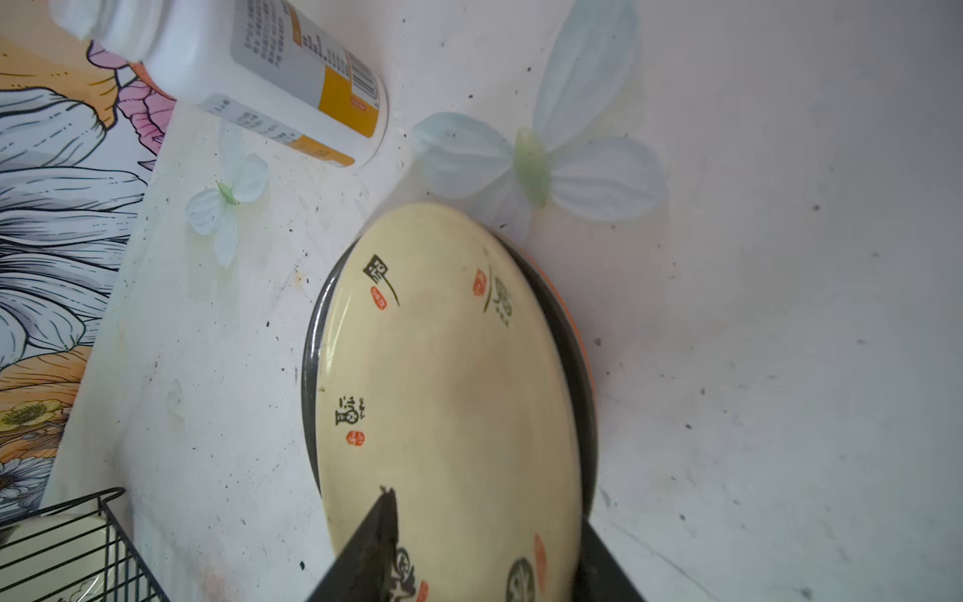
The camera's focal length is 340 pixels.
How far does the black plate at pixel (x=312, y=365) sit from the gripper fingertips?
Estimated at 11.7 cm.
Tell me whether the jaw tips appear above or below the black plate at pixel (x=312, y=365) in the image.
In the image, the jaw tips are below the black plate at pixel (x=312, y=365).
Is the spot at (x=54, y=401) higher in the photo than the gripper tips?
Yes.
